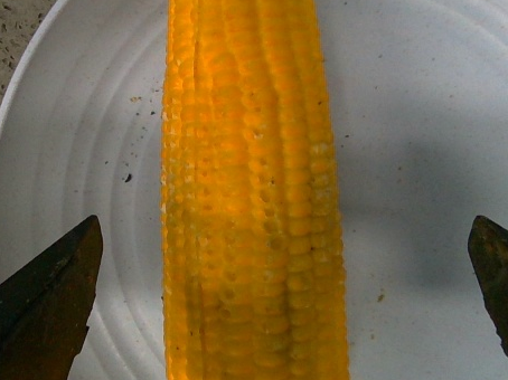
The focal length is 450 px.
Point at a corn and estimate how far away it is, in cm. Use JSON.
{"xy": [255, 311], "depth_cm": 10.2}
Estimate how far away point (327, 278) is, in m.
0.110
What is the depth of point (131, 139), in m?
0.151
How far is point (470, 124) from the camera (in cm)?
14.8
